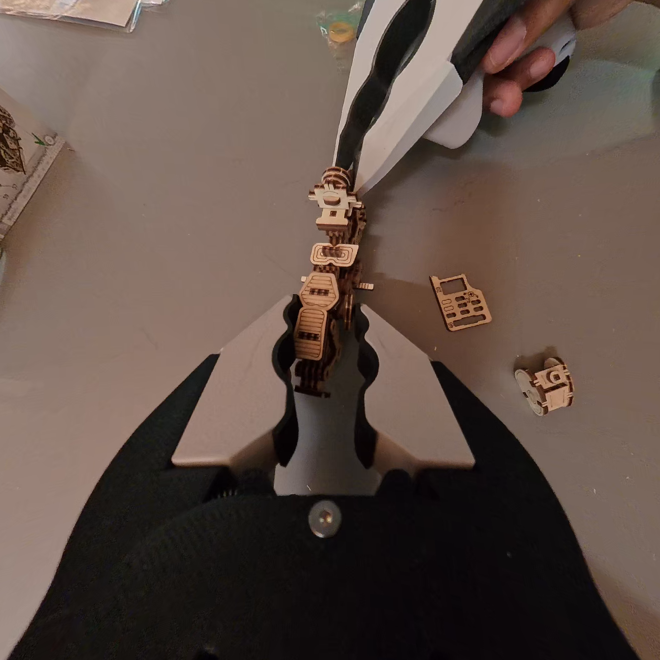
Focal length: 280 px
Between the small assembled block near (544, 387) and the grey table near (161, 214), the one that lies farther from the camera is the grey table.
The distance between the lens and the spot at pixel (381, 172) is 0.144 m.
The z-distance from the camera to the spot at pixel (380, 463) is 0.072 m.
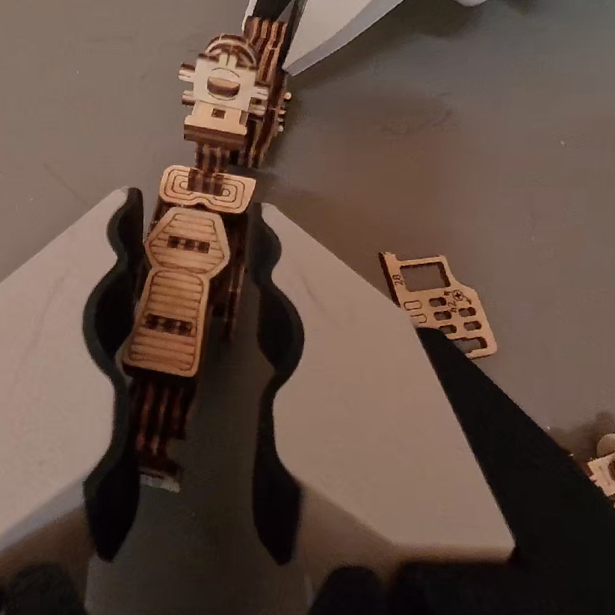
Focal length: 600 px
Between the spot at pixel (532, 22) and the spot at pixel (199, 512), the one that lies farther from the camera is the spot at pixel (532, 22).
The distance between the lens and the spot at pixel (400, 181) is 0.215 m.
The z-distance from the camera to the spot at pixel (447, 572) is 0.068 m.
